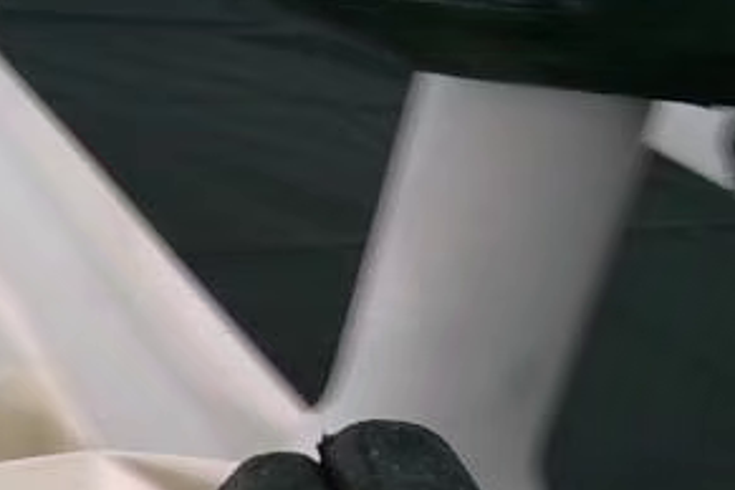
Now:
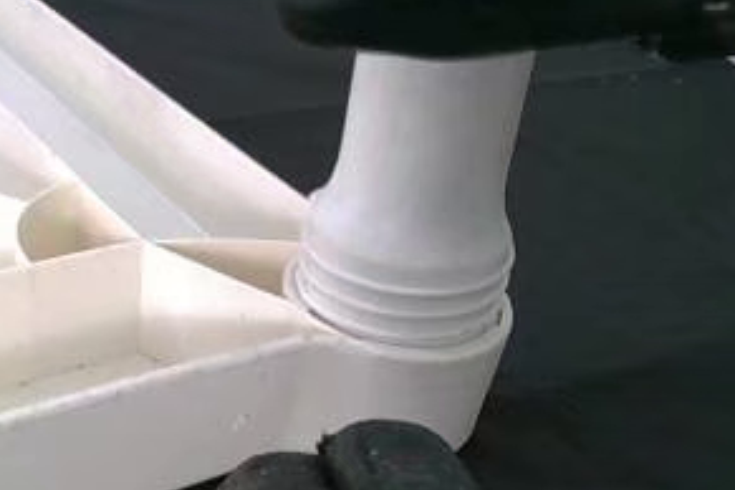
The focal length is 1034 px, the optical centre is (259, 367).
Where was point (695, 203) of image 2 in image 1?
out of view
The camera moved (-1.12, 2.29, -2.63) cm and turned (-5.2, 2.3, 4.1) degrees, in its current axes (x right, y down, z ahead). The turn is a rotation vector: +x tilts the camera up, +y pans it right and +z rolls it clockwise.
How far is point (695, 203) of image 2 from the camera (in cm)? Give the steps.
In image 1: out of view, so can't triangulate
Depth: about 42.9 cm
